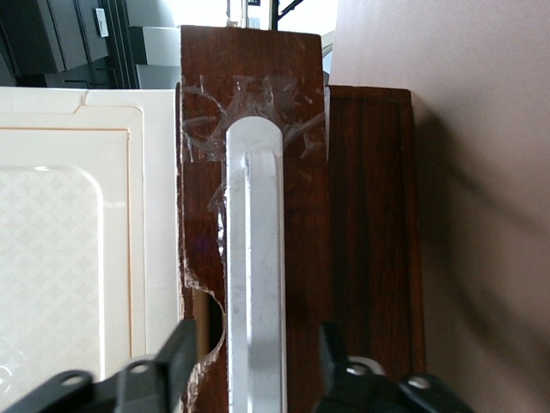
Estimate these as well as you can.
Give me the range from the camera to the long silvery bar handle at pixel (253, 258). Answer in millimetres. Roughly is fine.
Approx. 144 mm
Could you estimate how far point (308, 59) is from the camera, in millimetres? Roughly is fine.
Approx. 186 mm
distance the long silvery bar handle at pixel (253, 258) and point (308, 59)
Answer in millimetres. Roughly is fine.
Approx. 117 mm
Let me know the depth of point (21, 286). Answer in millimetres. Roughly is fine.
Approx. 267 mm
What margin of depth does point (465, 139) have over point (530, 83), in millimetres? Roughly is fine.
Approx. 53 mm
